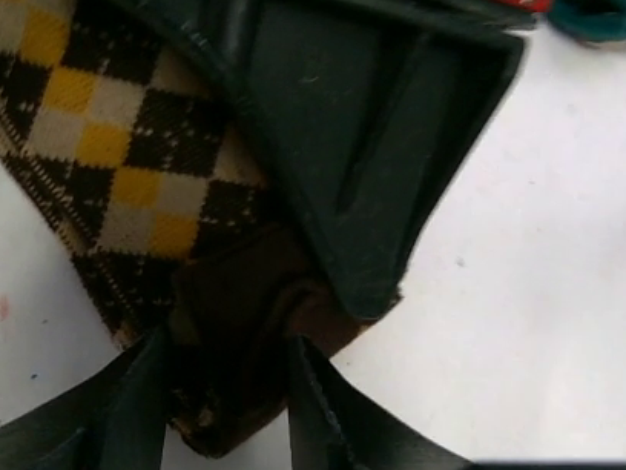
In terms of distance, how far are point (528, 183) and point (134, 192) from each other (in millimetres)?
160

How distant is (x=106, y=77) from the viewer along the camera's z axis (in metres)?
0.15

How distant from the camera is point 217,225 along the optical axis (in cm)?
16.5

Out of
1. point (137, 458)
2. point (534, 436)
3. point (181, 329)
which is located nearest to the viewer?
point (137, 458)

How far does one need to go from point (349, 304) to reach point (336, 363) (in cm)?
3.6

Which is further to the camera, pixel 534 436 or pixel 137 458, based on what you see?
pixel 534 436

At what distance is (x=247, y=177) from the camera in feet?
0.56

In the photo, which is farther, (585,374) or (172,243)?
(585,374)

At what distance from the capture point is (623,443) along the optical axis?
0.24 meters

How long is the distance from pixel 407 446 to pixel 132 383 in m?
0.05

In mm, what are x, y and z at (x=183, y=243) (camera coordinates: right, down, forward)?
(-35, 2, 160)

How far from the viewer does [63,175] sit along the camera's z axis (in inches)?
5.81

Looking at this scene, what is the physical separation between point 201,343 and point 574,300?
0.16m

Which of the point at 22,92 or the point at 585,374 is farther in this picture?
the point at 585,374

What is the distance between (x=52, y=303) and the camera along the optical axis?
14.5 cm

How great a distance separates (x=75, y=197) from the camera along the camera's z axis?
5.84 inches

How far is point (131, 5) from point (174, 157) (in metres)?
0.06

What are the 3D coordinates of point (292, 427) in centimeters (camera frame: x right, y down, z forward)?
(-0.5, 4.1, 12.7)

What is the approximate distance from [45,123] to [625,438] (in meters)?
0.24

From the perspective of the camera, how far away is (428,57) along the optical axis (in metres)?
0.14

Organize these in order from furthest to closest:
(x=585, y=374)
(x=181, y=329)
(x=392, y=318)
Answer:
(x=585, y=374)
(x=392, y=318)
(x=181, y=329)

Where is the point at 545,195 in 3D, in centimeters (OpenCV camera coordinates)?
(9.2, -1.5, 25.0)

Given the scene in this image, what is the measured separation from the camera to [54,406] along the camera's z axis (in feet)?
0.29
